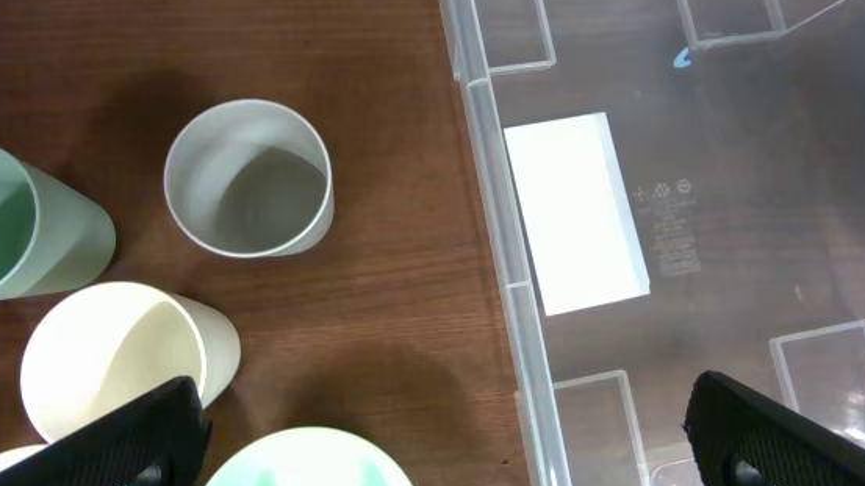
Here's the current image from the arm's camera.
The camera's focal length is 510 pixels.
- does the white cup @ (247, 161) fall within 4.7 inches of gripper tips
(yes/no)
- no
